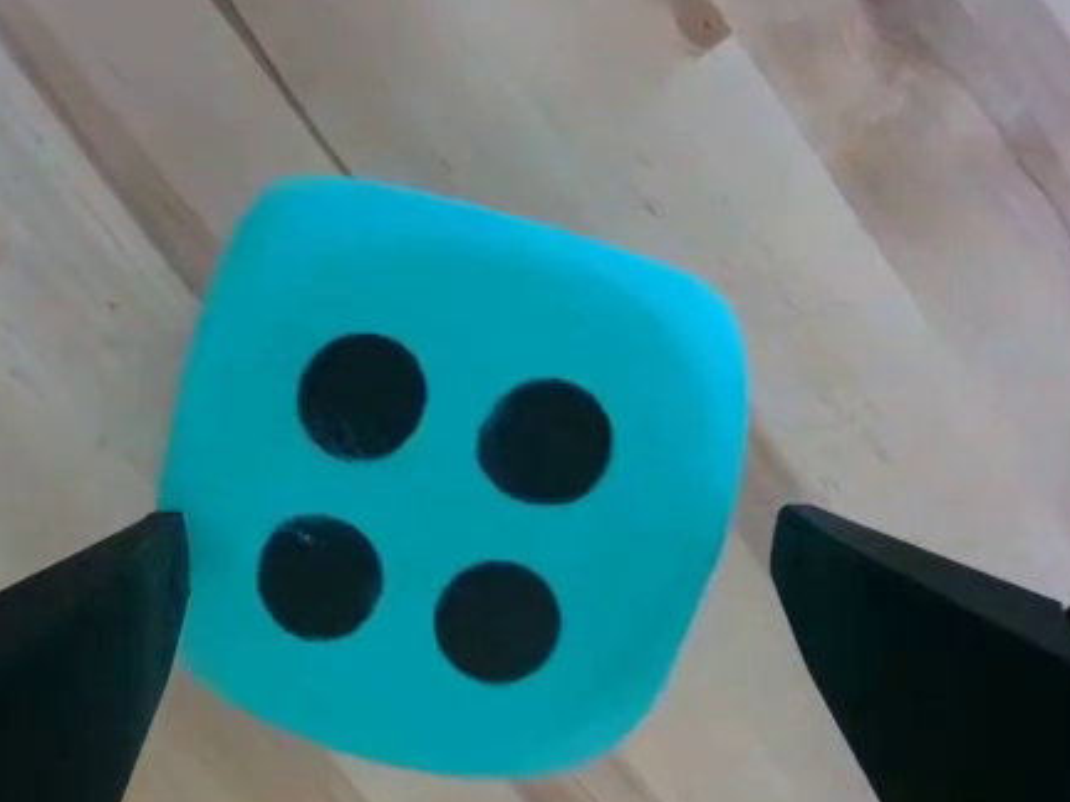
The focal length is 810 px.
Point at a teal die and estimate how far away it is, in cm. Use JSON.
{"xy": [449, 481], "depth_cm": 10.8}
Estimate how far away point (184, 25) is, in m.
0.177
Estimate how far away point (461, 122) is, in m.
0.180
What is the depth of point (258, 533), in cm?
10.9
